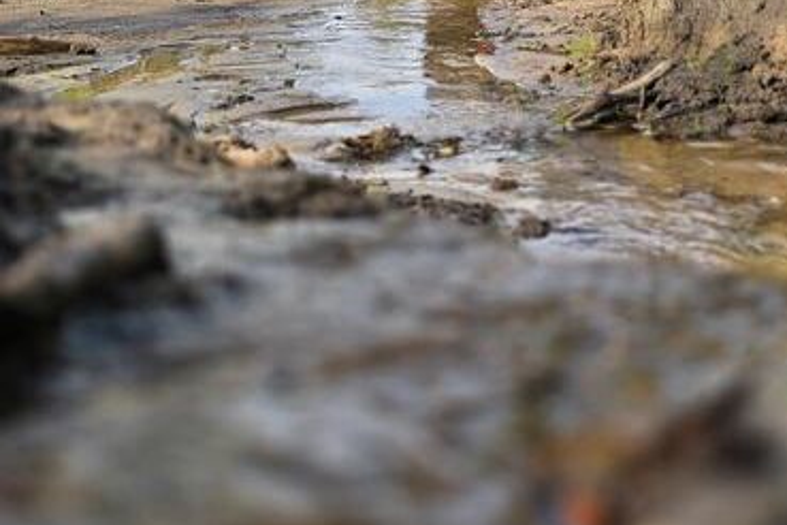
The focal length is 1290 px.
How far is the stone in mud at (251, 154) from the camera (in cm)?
305.6
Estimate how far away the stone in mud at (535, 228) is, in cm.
316.2
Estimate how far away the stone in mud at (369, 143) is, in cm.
419.5
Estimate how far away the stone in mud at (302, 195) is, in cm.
207.4
